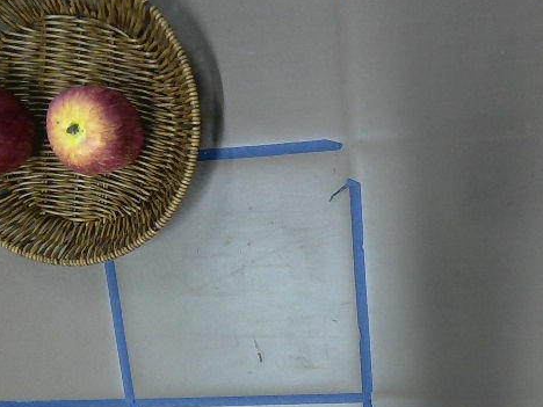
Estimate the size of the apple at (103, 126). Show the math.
Actual size ≈ 7.1 cm
Edge pixels: (48, 138), (140, 119)
Apparent size = √((140 - 48)² + (138 - 119)²) = 94 px
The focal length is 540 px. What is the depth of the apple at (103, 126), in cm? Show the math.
Distance from the camera = focal length × actual size / apparent size = 540 × 7.1 / 94 = 40.8 cm
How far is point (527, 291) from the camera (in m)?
0.47
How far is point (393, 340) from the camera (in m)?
0.50
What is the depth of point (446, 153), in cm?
45.9
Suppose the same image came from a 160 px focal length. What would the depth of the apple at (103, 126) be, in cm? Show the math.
Distance from the camera = focal length × actual size / apparent size = 160 × 7.1 / 94 = 12.1 cm
